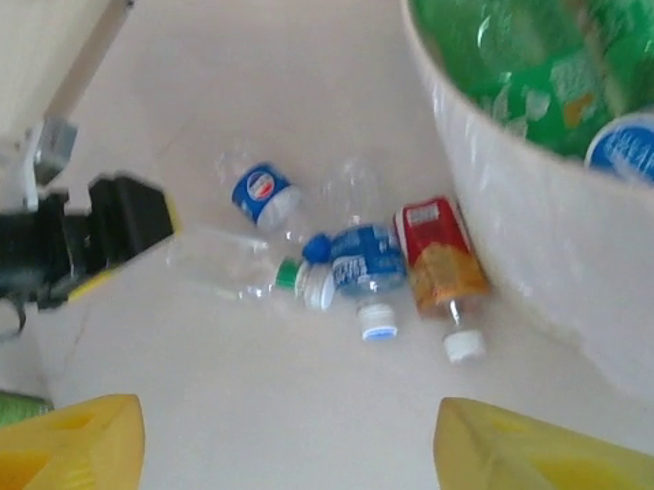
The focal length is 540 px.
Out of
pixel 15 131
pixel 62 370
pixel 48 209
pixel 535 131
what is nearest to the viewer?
pixel 535 131

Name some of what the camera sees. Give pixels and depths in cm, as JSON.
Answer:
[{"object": "bin", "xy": [531, 231], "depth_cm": 20.9}]

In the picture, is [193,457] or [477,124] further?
[193,457]

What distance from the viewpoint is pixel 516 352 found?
452mm

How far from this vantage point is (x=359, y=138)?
0.574 metres

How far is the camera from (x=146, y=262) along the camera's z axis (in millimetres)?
589

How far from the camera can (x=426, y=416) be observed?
45.1 cm

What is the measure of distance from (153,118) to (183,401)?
36.5cm

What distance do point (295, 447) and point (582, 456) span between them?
42.7 cm

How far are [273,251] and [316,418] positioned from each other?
154 mm

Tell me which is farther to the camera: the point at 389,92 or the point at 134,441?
the point at 389,92

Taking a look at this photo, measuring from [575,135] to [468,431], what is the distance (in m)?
0.191

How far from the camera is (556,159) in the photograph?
190 mm

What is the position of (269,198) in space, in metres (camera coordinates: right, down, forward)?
(-0.055, -0.045, 0.510)

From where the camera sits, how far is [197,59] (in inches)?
27.34

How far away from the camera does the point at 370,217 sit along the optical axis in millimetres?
531

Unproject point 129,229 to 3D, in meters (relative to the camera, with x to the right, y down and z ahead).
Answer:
(-0.127, -0.010, 0.336)

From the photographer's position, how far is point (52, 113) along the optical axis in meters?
0.755
